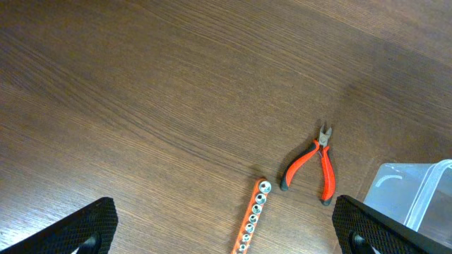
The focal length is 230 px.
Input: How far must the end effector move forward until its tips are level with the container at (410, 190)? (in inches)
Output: 5.0in.
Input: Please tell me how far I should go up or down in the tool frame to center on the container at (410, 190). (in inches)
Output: Down 4.0in.
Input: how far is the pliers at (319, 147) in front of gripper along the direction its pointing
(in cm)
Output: 20.6cm.
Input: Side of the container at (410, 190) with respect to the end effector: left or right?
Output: Right.
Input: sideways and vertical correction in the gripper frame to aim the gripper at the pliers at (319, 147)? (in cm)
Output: Right 13.1cm and down 9.4cm.
